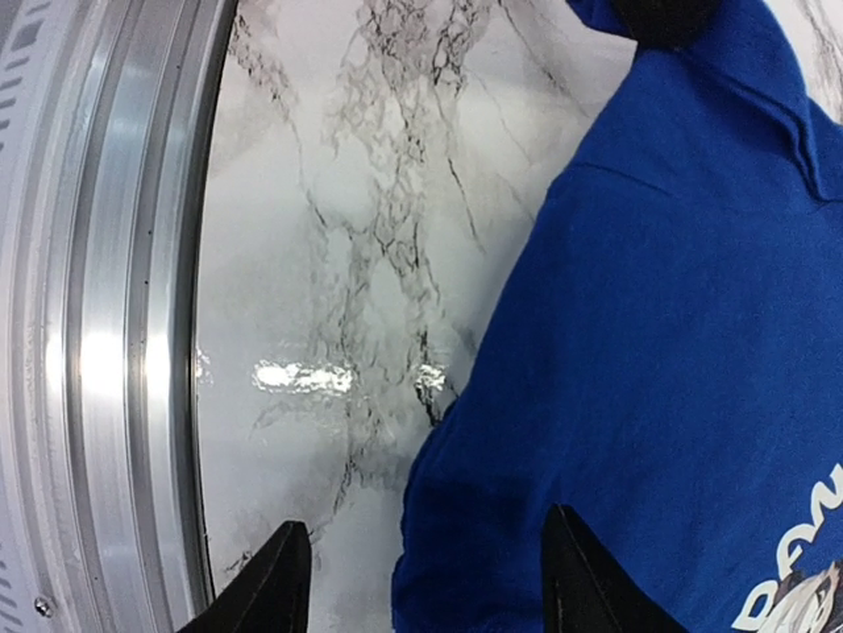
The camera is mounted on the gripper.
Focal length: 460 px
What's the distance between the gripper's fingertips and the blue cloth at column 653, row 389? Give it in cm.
Around 9.1 cm to the blue cloth at column 653, row 389.

